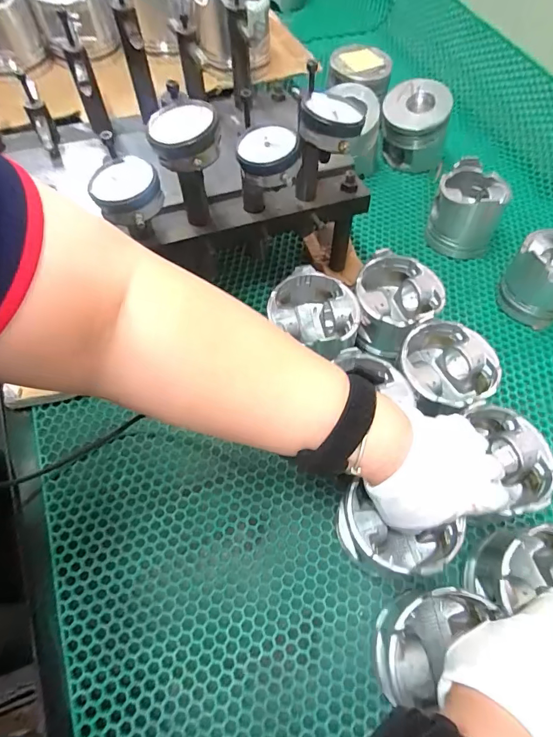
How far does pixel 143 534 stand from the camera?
1.258ft

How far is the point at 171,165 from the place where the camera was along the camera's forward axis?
33.6cm

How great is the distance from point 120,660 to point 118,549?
9.2cm

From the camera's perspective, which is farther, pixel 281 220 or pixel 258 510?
pixel 281 220

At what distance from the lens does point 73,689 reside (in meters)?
0.315

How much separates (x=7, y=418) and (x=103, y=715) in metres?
0.313

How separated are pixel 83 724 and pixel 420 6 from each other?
4.079 feet

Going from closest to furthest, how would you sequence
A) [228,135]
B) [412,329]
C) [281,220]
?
1. [412,329]
2. [281,220]
3. [228,135]

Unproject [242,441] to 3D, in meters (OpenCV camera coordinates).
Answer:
(-0.022, 0.051, 0.265)

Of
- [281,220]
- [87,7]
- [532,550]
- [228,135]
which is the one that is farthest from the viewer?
[87,7]

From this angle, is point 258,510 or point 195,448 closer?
point 258,510

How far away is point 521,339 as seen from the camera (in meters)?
0.510

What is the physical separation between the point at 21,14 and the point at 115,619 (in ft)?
2.572

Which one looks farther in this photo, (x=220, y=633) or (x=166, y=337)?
(x=220, y=633)

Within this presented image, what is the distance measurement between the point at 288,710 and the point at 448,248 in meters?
0.584

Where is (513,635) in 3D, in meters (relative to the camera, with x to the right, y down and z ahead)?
(0.154, 0.174, 0.231)

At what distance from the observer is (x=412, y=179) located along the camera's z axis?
68.7cm

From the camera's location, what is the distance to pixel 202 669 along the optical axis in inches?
12.63

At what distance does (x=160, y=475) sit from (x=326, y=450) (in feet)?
0.680

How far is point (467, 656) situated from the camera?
222mm

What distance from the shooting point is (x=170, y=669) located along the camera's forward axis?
32.2cm

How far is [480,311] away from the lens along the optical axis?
54.4 cm

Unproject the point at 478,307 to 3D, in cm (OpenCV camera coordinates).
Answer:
(28.4, -8.2, 55.0)
